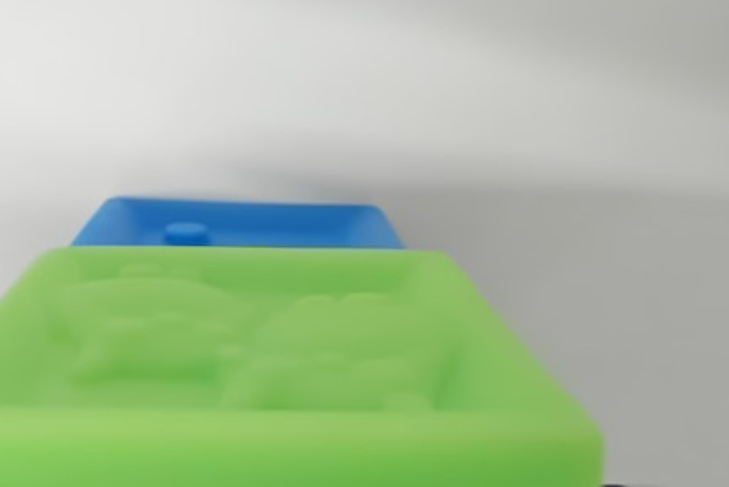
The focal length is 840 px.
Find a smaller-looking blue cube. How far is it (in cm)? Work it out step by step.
Position in the image: (127, 220)
Opposite edges: (89, 221), (390, 224)
Apparent size = √((390 - 89)² + (224 - 221)²) = 301 px
Real size ≈ 5.4 cm
Distance = focal length · real size / apparent size = 840 · 5.4 / 301 = 15.1 cm
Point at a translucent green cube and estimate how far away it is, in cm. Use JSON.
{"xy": [201, 462], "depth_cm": 6.8}
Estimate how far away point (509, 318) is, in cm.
16.9
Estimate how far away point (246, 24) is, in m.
0.153
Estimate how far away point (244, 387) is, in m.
0.076
